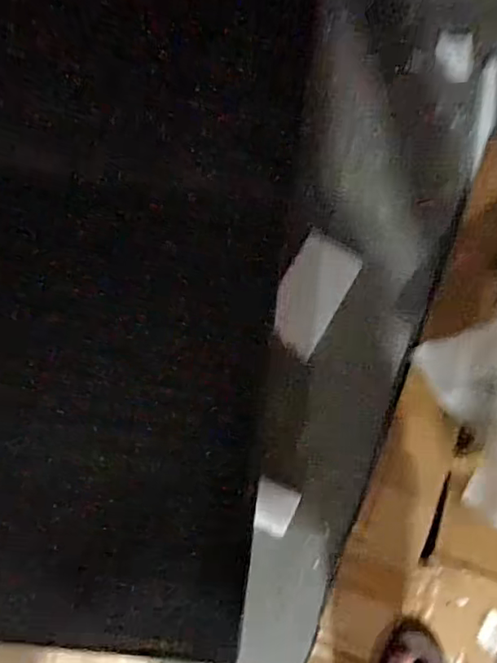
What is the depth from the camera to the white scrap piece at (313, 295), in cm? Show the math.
Opposite edges: (340, 244), (283, 344)
Physical size across the line of sight ≈ 17.9 cm
Size in pixels = sqrt((340 - 283)^2 + (344 - 244)^2) = 115 px
Focal length ≈ 590 px
Distance from the camera = focal length * physical size / size in pixels = 590 * 17.9 / 115 = 91.8 cm
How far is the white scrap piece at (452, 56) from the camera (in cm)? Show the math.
Opposite edges: (454, 32), (454, 83)
Physical size across the line of sight ≈ 8.4 cm
Size in pixels = 83 - 32 = 51 px
Distance from the camera = focal length * physical size / size in pixels = 590 * 8.4 / 51 = 97.2 cm
